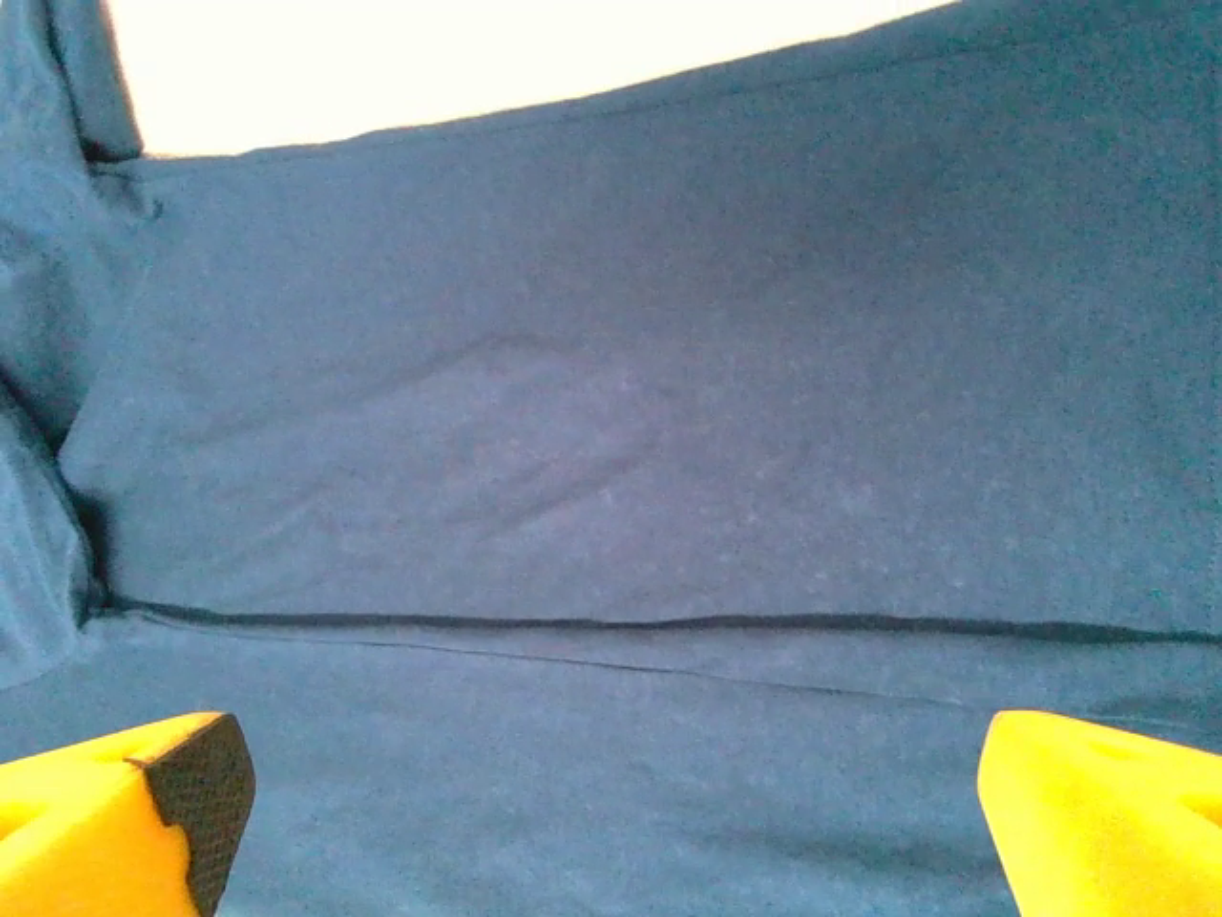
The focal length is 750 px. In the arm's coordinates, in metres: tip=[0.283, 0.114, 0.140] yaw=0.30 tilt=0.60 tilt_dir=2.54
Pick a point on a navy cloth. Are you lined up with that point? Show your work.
Navy cloth: at (617, 476)
Where the gripper would land if lowered straight down: (790, 593)
Gap right in the picture ~ -0.052 m
Gap up in the picture ~ 0.033 m
Picture right, in the arm's axes = (cos(yaw), sin(yaw)) = (cos(0.30), sin(0.30)) = (0.955, 0.296)
Picture up, in the arm's axes = (-sin(yaw), cos(yaw)) = (-0.296, 0.955)
Move = gap right * picture right + gap up * picture up = -0.052 * (0.955, 0.296) + 0.033 * (-0.296, 0.955) = (-0.059, 0.016) m
New position = tip + move = (0.283, 0.114) + (-0.059, 0.016) = (0.224, 0.130) m
Distance to move = sqrt((-0.059)**2 + 0.016**2) = 0.061 m
Lined up (within 0.02 m)? 0.061 >= 0.02, so no
